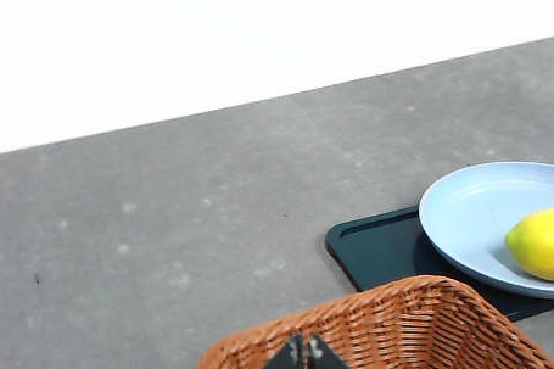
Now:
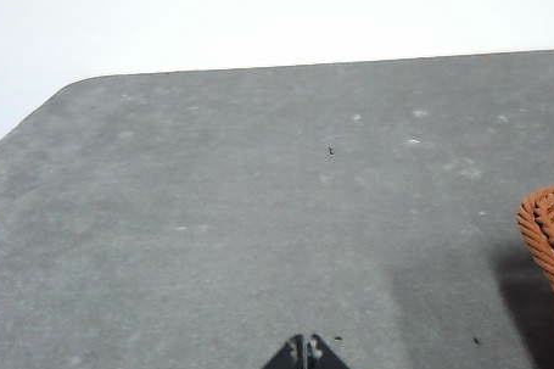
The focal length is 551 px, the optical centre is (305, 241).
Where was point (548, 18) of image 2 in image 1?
[237, 77]
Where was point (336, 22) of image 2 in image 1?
[25, 108]
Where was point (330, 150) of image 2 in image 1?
[37, 278]
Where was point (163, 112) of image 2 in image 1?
out of view
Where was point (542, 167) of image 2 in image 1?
[241, 259]
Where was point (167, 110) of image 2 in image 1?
out of view
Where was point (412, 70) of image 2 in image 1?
[119, 146]
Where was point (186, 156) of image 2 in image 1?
out of view
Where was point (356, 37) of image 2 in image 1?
[51, 119]
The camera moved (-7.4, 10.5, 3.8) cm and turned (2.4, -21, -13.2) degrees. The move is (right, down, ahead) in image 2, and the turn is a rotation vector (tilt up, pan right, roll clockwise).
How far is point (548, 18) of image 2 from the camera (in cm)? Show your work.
Same point in image 1: (237, 77)
Lens distortion: small
Without the rotation = (237, 77) rotated by (-2.4, 21, 13.2) degrees = (478, 109)
Disparity in y = 109 - 18 = 91 px
Pixels from centre = 109 - 241 = -132 px
Depth = (focal length * move down - pixels from centre * move ahead) / disparity = (551 * 10.5 - (-132) * 3.8) / 91 = (5785.5 - (-501.6)) / 91 = 6287.1 / 91 = 69.1 cm
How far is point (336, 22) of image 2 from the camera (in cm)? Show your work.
Same point in image 1: (25, 108)
Lens distortion: small
Without the rotation = (25, 108) rotated by (-2.4, 21, 13.2) degrees = (278, 111)
Disparity in y = 111 - 22 = 89 px
Pixels from centre = 111 - 241 = -130 px
Depth = (focal length * move down - pixels from centre * move ahead) / disparity = (551 * 10.5 - (-130) * 3.8) / 89 = (5785.5 - (-494)) / 89 = 6279.5 / 89 = 70.6 cm
